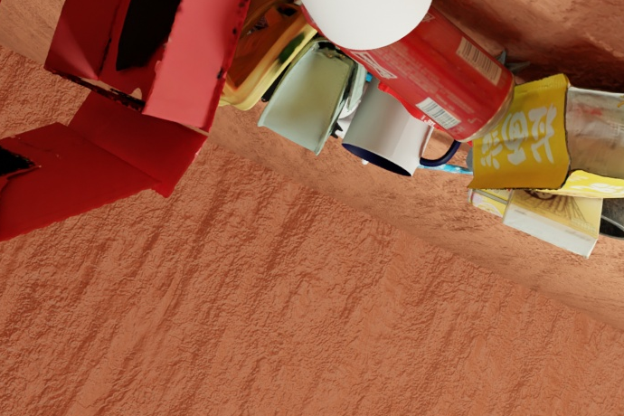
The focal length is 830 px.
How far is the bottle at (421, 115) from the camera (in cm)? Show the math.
Edges: (378, 86), (459, 144)
True size ≈ 9.5 cm
Size in the image = sqrt((459 - 378)^2 + (144 - 86)^2) = 100 px
Depth = focal length * true size / size in the image = 830 * 9.5 / 100 = 78.8 cm
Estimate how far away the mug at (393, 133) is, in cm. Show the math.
Edges: (352, 114), (424, 149)
True size ≈ 8.1 cm
Size in the image = sqrt((424 - 352)^2 + (149 - 114)^2) = 80 px
Depth = focal length * true size / size in the image = 830 * 8.1 / 80 = 84.0 cm
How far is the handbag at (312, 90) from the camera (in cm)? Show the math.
Edges: (345, 54), (284, 138)
True size ≈ 9.5 cm
Size in the image = sqrt((345 - 284)^2 + (138 - 54)^2) = 104 px
Depth = focal length * true size / size in the image = 830 * 9.5 / 104 = 75.8 cm
